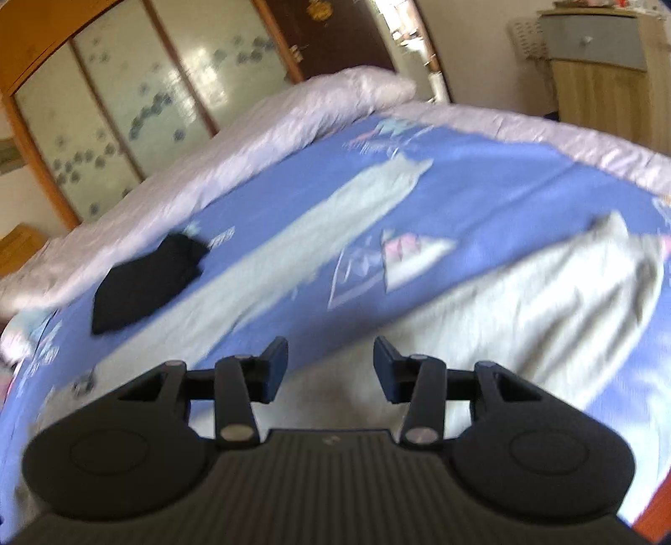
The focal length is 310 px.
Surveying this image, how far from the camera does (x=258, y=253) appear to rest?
469 millimetres

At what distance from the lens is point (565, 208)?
258 millimetres

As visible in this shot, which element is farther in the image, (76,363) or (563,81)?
(563,81)

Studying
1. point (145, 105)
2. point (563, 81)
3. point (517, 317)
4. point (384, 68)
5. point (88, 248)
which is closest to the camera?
point (517, 317)

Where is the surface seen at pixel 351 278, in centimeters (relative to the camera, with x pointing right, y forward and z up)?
(2.5, 33.1, -0.9)

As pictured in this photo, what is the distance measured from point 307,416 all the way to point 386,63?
9.201 feet

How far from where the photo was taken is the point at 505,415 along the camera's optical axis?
5.7 centimetres

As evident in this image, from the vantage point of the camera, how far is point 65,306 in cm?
83.0

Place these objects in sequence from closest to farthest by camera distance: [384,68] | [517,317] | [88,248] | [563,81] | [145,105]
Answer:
[517,317], [563,81], [88,248], [145,105], [384,68]

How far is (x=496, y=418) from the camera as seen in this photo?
0.057 meters

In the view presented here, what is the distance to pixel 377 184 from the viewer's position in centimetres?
46.9

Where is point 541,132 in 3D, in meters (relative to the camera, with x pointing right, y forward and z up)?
(0.354, 0.397, 0.228)

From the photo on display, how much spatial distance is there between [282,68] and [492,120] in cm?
188.2

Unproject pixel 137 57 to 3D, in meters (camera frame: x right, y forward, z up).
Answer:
(-1.320, 1.512, 1.478)

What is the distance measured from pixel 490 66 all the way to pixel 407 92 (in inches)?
37.82

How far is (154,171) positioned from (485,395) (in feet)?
7.932

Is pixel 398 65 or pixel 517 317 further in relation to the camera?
pixel 398 65

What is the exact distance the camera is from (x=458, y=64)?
1.517m

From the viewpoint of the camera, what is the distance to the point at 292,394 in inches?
9.29

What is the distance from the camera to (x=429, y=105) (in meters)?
0.757

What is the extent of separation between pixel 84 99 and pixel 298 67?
1.614 metres

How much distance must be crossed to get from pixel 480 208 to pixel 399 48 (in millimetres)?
2747

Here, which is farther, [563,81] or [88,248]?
[88,248]
